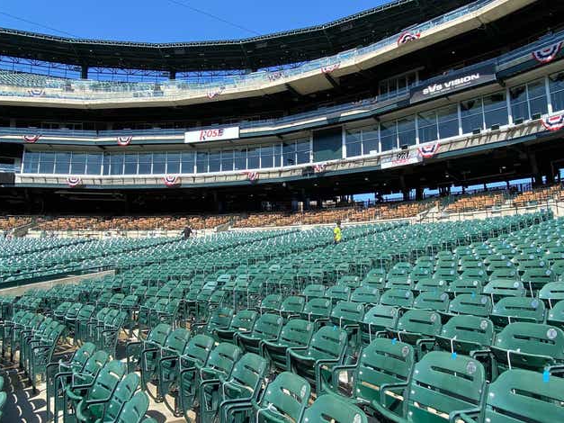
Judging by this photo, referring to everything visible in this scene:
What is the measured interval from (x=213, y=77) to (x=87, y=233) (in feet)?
73.6

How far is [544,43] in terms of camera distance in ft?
77.2

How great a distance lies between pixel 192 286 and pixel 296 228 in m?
20.8

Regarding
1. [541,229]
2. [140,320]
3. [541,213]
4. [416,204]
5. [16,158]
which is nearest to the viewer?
[140,320]

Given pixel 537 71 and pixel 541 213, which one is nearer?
pixel 541 213

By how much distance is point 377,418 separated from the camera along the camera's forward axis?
379 centimetres

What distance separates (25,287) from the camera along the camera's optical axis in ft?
42.8

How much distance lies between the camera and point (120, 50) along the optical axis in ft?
146

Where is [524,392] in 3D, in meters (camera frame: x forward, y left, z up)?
(2.79, -1.65, -1.23)

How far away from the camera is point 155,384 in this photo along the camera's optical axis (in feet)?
19.2

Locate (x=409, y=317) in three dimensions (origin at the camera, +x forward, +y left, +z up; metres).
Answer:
(5.10, -1.57, -1.29)

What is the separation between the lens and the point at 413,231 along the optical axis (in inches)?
720

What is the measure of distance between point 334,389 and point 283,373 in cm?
91

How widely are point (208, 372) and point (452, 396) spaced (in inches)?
93.0

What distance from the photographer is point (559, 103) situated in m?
23.5

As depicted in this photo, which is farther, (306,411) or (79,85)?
(79,85)

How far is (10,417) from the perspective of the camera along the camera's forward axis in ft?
18.1

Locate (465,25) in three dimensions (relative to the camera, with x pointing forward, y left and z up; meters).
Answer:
(27.77, -12.32, 12.46)

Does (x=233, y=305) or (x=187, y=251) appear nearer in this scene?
(x=233, y=305)

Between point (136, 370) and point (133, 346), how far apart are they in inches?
13.8

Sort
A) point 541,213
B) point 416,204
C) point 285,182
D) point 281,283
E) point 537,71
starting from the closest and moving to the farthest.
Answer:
1. point 281,283
2. point 541,213
3. point 537,71
4. point 416,204
5. point 285,182

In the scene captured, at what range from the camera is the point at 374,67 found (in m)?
34.0

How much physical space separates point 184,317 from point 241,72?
41.8 meters
